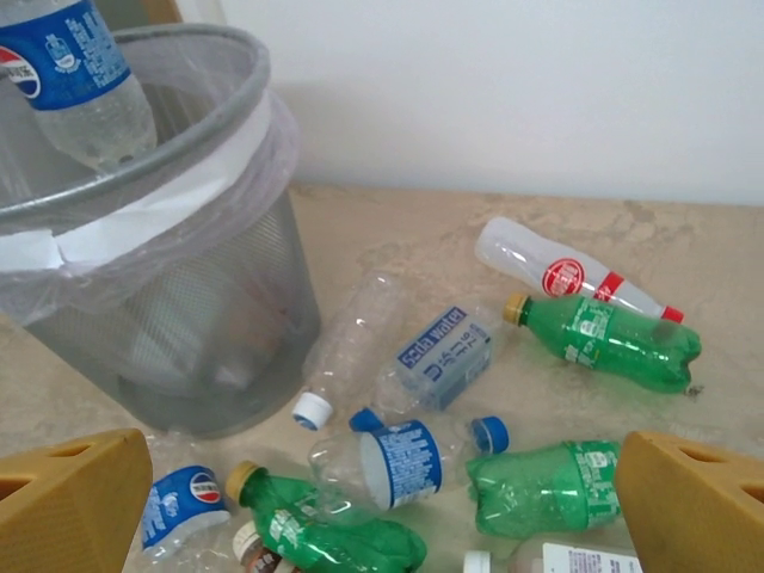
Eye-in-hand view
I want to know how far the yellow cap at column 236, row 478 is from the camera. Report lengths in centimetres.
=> Approximately 36.6 cm
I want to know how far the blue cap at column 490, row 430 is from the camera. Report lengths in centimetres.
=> Approximately 37.2 cm
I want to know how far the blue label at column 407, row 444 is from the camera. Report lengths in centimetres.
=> Approximately 34.2 cm
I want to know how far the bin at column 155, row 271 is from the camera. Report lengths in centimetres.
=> Approximately 27.5 cm
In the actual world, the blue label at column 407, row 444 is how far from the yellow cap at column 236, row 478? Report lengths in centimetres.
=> Approximately 13.9 cm
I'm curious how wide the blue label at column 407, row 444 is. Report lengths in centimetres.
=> Approximately 3.9 cm
